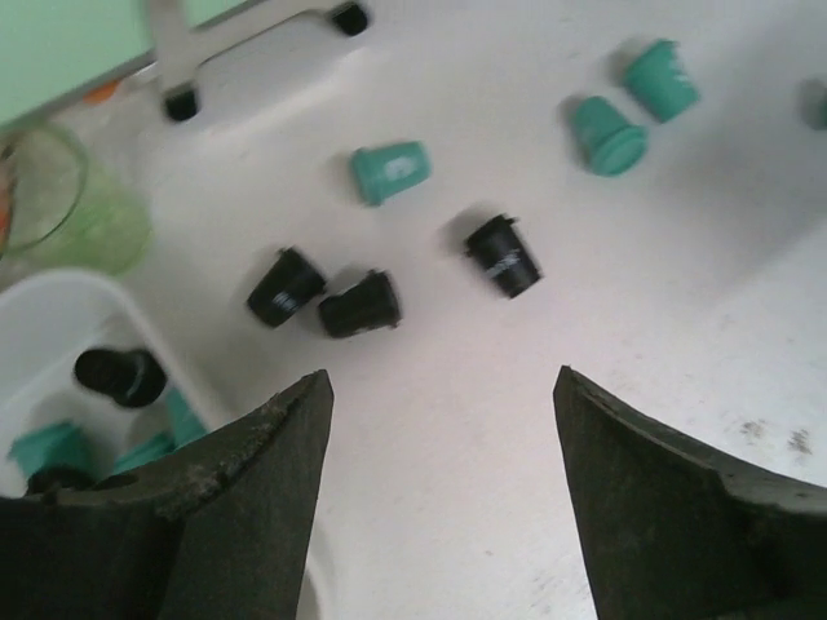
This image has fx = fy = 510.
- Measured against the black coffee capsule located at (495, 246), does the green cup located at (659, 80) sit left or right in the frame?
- right
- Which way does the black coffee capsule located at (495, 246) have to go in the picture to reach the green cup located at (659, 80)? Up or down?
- up
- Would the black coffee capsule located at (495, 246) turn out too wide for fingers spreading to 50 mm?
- no
